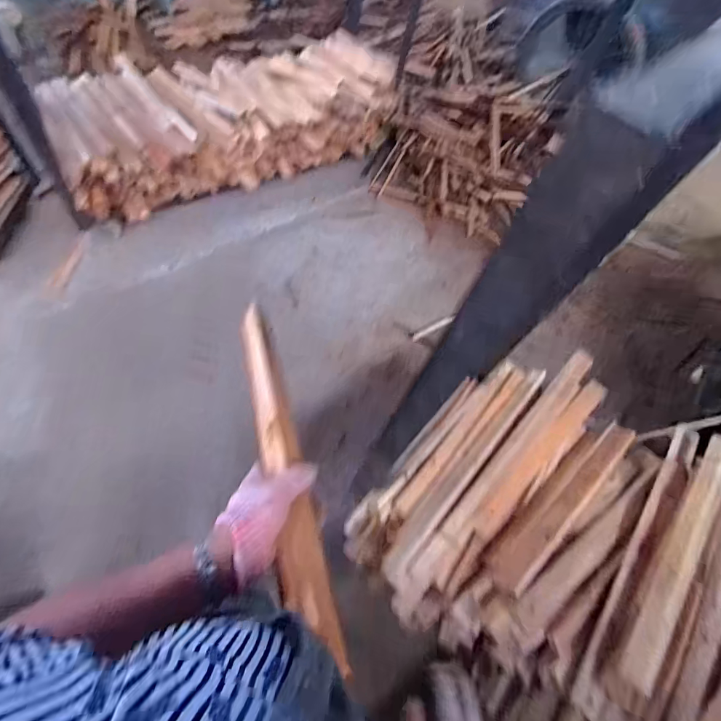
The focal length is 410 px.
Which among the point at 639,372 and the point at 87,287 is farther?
the point at 639,372

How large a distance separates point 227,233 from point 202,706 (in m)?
1.987

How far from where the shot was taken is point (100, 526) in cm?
137.8

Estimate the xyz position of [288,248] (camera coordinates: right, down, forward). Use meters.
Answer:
(-0.353, -0.548, 1.924)

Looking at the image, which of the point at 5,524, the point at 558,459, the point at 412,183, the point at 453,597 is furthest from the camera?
the point at 412,183

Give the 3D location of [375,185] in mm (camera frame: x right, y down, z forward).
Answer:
(73, -995, 2254)

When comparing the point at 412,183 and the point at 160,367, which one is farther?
the point at 412,183

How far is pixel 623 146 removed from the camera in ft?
0.719

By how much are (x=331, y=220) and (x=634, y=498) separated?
65.30 inches

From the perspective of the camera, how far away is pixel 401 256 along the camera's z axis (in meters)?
2.029

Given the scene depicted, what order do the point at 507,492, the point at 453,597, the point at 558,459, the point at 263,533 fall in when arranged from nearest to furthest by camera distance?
the point at 263,533
the point at 453,597
the point at 507,492
the point at 558,459

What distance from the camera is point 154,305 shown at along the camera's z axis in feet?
5.819

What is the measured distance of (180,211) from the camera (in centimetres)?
176.9

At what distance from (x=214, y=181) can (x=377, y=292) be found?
34.18 inches

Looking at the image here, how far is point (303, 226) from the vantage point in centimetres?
205.7

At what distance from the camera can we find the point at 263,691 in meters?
0.264

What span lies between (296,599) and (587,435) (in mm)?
919

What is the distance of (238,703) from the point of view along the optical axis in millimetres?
240

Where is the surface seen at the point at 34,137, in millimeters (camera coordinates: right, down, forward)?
(-1229, -845, 1390)

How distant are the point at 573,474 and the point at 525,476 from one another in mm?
120

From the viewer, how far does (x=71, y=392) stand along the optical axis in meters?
1.499

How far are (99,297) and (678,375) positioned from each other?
254.4 centimetres

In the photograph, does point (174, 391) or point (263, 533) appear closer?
point (263, 533)
